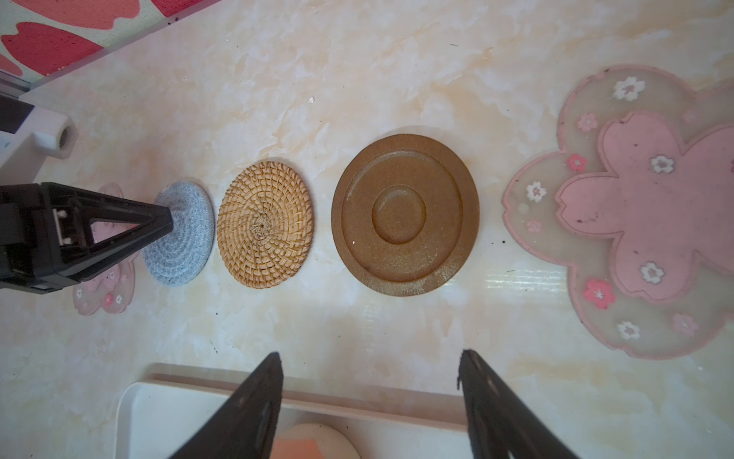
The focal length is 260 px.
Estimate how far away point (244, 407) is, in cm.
7.2
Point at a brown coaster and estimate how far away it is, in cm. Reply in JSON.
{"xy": [406, 199], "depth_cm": 18.7}
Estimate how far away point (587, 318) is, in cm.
14.9
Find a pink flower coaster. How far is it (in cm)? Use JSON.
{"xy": [620, 206], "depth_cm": 14.9}
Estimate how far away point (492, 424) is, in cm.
7.8
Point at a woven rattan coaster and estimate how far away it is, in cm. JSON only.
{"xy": [266, 217], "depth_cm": 23.3}
